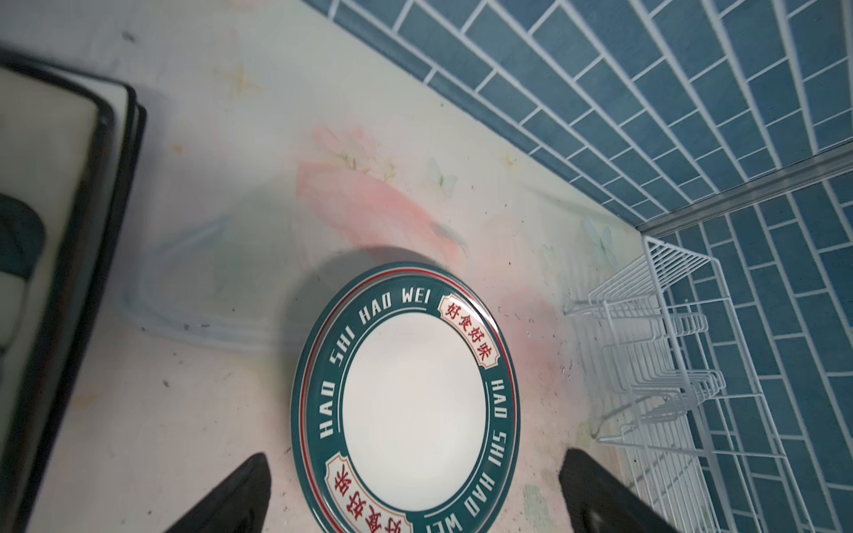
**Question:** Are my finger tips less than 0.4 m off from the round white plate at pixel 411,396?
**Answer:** Yes.

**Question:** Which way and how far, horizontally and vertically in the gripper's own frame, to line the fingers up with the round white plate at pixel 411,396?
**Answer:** Left: 0.001 m / down: 0.092 m.

